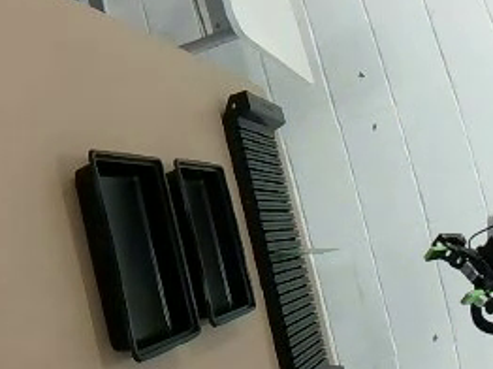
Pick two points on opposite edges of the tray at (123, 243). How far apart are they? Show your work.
Actual size ≈ 18.9 cm
Opposite edges: (114, 152), (159, 352)
Size in pixels = √((159 − 114)² + (352 − 152)²) = 205 px
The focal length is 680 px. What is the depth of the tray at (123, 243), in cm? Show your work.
Distance from the camera = focal length × actual size ÷ size in pixels = 680 × 18.9 ÷ 205 = 62.7 cm
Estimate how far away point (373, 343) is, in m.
2.03
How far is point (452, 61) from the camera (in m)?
1.96
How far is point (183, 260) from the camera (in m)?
0.70
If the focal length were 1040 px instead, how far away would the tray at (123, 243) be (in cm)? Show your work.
Distance from the camera = focal length × actual size ÷ size in pixels = 1040 × 18.9 ÷ 205 = 95.9 cm
